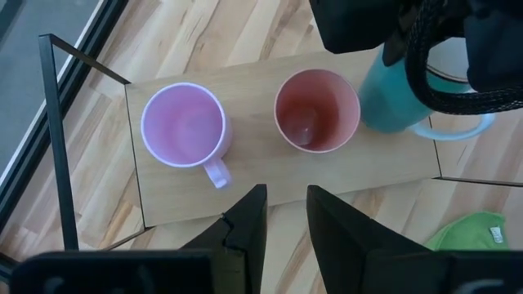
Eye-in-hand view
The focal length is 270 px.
<question>So in this frame, is the gripper off to the left or the right of the handle seen at (216, 172)?</question>
<answer>right</answer>
<question>When the handle seen at (216, 172) is moved to the pink-red cup seen at (317, 110), is the motion up or down in the image?</question>
<answer>up</answer>
<question>Compared with the pink-red cup seen at (317, 110), is the gripper farther left?</question>
<answer>yes</answer>
